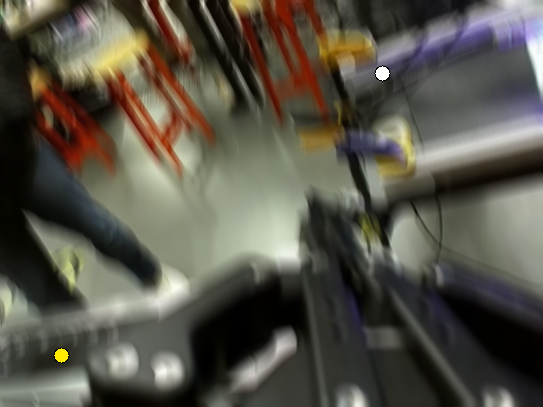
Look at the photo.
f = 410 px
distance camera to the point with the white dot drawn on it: 669 millimetres.
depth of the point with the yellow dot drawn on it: 464 millimetres.
